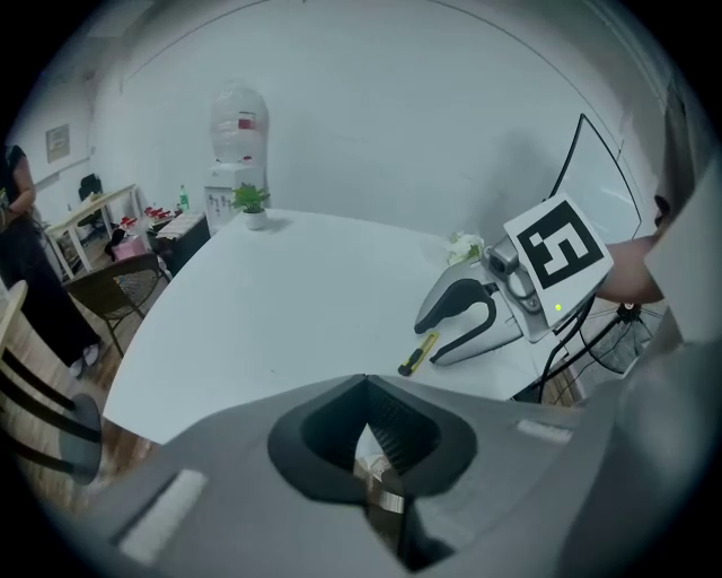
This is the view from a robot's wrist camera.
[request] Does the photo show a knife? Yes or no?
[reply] yes
